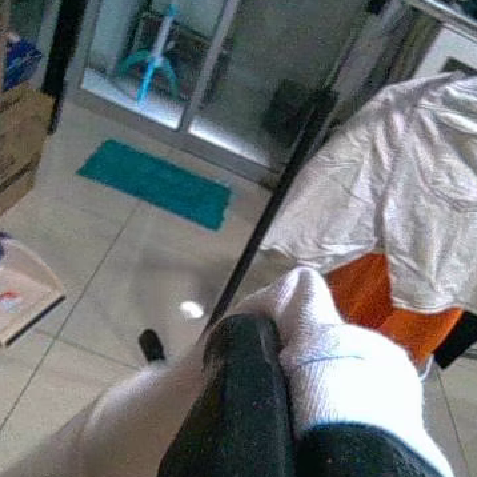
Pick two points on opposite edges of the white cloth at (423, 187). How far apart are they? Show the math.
Real size ≈ 37.4 cm
Edge pixels: (388, 268), (472, 77)
Apparent size = √((472 − 388)² + (268 − 77)²) = 209 px
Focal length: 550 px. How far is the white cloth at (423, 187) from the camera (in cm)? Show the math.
Distance = focal length × real size / apparent size = 550 × 37.4 / 209 = 98.4 cm
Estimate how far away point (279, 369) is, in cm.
8.0
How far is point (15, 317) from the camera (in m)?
1.21
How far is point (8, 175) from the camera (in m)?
1.39
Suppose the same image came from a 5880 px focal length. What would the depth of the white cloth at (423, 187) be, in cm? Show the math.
Distance = focal length × real size / apparent size = 5880 × 37.4 / 209 = 1052.2 cm
